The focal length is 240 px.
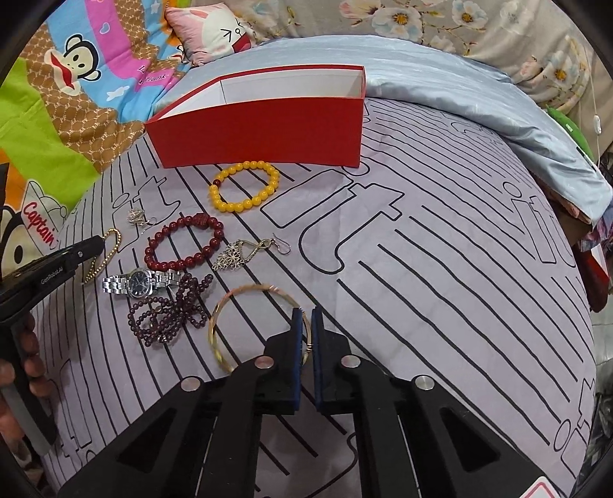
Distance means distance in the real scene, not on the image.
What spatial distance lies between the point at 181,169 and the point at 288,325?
21.8 centimetres

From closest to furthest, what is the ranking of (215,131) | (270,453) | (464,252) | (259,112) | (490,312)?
1. (270,453)
2. (490,312)
3. (464,252)
4. (259,112)
5. (215,131)

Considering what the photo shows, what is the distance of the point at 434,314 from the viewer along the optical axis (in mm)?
122

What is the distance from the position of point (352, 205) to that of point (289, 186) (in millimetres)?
55

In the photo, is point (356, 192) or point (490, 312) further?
point (356, 192)

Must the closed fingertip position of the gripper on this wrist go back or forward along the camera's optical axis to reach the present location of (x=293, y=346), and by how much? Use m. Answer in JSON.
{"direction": "back", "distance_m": 0.042}

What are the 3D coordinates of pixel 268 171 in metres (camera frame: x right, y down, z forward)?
(-0.035, -0.078, 0.201)

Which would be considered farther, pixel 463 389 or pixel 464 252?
pixel 464 252

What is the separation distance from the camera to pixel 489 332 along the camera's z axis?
0.109 meters

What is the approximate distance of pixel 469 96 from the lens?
28.6cm

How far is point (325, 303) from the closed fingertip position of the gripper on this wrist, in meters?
0.015

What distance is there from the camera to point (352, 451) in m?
0.087

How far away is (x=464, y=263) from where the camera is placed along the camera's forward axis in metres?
0.138

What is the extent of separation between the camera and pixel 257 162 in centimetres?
20.8

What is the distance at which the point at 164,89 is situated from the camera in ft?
1.297

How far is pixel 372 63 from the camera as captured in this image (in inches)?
15.39

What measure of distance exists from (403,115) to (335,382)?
1.097 ft

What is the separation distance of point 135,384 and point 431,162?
12.22 inches

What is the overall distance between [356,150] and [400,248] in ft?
0.310

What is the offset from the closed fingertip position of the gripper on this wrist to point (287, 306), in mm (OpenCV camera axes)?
(-13, -9, 6)

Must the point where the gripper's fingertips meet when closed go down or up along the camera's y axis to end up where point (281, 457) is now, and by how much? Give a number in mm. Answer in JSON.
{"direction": "down", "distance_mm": 64}

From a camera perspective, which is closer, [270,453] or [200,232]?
[270,453]

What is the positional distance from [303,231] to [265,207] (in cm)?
4.0

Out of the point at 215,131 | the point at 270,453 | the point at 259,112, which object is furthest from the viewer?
the point at 215,131

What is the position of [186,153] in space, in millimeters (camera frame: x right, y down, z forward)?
(-132, -114, 217)

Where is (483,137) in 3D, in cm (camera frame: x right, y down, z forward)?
(26.1, -17.8, 24.6)

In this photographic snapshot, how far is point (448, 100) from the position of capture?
272 millimetres
